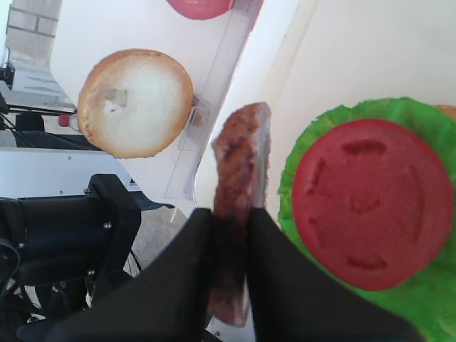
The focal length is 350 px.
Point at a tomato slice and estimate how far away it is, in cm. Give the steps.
Pixel: (372, 192)
Edges: (314, 143), (431, 261)
Span in pixels = sqrt((431 - 314)**2 + (261 - 143)**2) = 166 px
Actual span ~ 8.1 cm
Depth = focal length * actual span / span in pixels = 350 * 8.1 / 166 = 17.1 cm
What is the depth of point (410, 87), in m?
0.19
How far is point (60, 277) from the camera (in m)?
0.41
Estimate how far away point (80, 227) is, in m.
0.41
